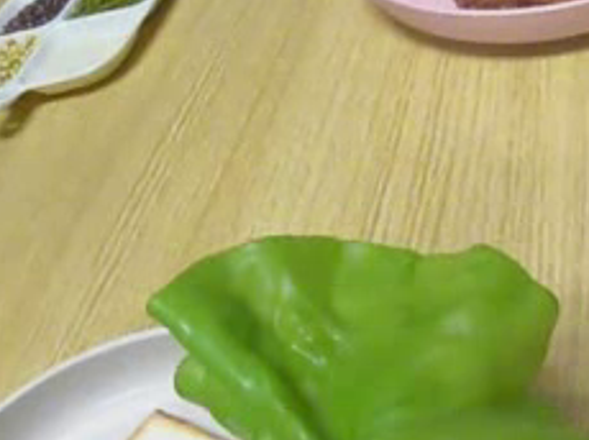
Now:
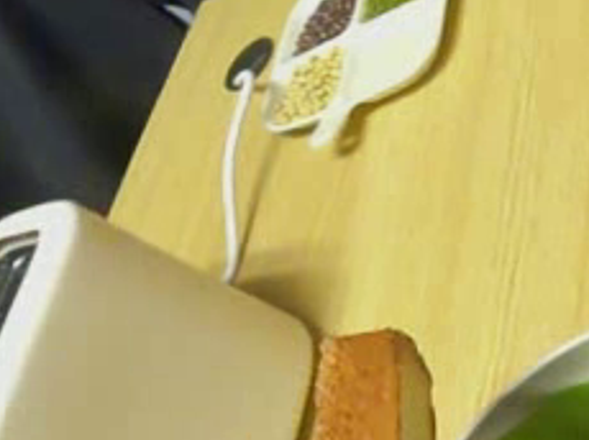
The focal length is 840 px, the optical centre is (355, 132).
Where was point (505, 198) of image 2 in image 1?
[121, 204]
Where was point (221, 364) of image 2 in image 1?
out of view
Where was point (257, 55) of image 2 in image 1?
out of view
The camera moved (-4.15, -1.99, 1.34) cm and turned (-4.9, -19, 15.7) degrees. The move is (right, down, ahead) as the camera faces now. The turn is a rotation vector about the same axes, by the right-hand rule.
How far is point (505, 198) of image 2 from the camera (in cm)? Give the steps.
Same point in image 1: (121, 204)
Lens distortion: too large to triangulate
Estimated depth ≈ 39.8 cm
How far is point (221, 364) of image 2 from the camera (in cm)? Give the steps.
Same point in image 1: out of view, so can't triangulate
Estimated depth ≈ 35.5 cm
